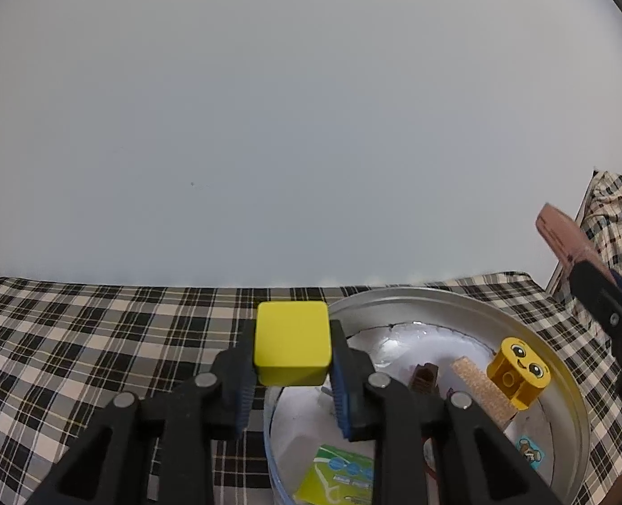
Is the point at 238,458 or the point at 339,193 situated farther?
the point at 339,193

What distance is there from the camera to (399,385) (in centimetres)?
7.8

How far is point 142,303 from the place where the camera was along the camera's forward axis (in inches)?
11.65

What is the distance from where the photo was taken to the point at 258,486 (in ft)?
0.44

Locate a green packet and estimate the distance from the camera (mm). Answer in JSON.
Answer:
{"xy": [336, 480], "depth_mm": 118}

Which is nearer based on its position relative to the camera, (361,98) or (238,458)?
(238,458)

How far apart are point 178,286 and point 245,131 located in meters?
0.22

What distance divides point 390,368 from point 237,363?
194mm

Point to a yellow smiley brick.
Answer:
(518,377)

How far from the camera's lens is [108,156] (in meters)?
0.26

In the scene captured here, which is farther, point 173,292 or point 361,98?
point 173,292

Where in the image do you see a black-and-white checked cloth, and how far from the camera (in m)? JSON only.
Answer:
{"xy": [76, 348], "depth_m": 0.203}

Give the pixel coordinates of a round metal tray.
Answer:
(567, 384)

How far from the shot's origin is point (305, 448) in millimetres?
160

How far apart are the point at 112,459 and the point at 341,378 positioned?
0.07m

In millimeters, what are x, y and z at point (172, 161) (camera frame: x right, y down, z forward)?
(-159, -107, 279)

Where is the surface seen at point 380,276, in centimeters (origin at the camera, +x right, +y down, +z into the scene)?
(10.2, 3.5, 39.3)

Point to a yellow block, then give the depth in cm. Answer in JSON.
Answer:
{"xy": [291, 345], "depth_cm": 10.1}

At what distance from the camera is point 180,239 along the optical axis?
31.9 cm

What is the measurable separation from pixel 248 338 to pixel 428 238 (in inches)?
13.54

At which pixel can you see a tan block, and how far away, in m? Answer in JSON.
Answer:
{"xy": [482, 390], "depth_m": 0.164}

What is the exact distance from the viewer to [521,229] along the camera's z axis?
0.41 metres

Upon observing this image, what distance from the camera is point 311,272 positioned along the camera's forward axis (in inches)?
14.55
